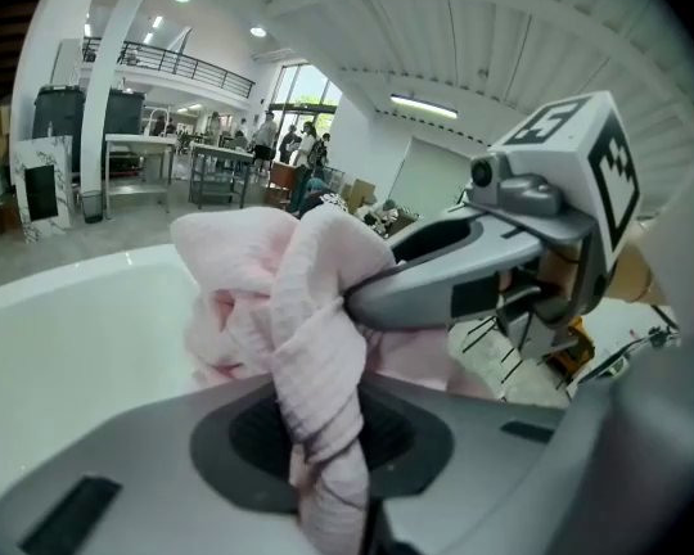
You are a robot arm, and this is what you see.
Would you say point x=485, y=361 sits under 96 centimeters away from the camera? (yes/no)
No
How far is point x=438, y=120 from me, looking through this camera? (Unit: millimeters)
About 3332 millimeters
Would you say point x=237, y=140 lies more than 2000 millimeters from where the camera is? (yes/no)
Yes
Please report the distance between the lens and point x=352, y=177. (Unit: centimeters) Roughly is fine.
About 489 centimeters
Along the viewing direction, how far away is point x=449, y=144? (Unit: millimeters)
About 3783 millimeters
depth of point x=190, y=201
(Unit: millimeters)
About 1932 millimeters
